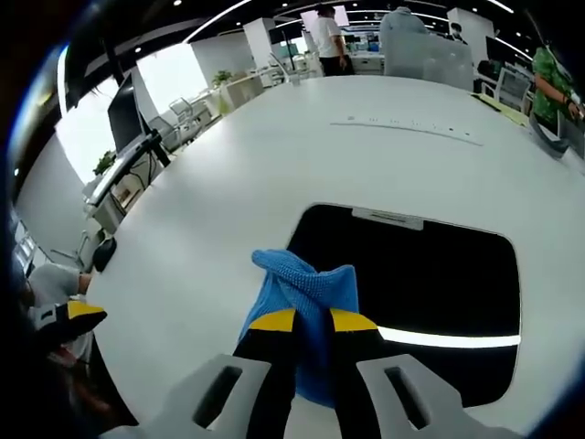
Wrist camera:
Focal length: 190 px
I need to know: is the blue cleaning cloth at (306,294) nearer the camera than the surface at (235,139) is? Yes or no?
yes
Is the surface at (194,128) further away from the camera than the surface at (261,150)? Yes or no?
yes
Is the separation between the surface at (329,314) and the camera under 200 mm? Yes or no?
yes
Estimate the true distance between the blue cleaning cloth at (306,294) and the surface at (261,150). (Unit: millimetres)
277 mm
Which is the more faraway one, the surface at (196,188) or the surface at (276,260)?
the surface at (196,188)
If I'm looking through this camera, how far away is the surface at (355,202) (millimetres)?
193 mm
